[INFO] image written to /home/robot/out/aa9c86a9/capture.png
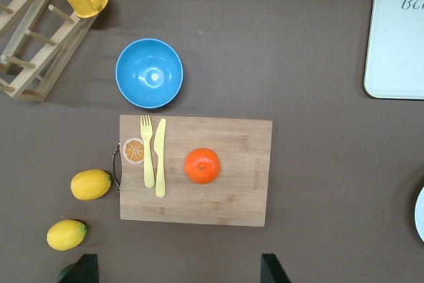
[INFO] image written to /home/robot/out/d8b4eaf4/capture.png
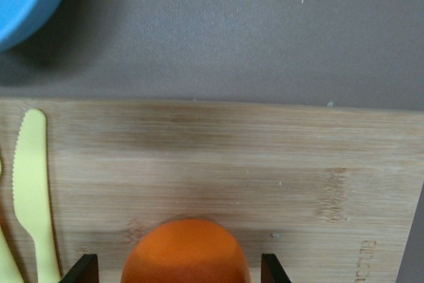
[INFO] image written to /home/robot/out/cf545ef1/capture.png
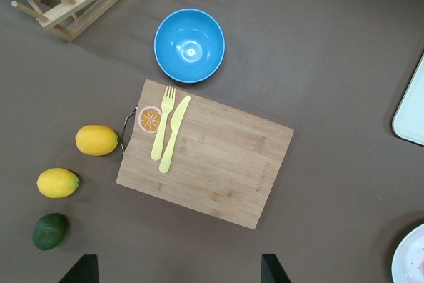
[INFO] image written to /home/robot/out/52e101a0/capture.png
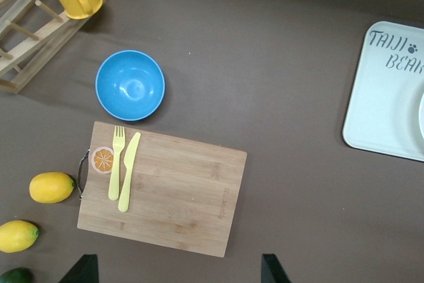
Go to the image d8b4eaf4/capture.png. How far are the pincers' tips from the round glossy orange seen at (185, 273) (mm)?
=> 35 mm.
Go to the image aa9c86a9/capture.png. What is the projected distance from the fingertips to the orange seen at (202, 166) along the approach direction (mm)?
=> 388 mm.
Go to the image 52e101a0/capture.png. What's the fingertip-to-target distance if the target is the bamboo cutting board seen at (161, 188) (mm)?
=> 434 mm.
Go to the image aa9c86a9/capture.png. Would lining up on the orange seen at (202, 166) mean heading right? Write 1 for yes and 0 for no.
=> 1
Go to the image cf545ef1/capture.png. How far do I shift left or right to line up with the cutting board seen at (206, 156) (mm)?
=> 28 mm right.
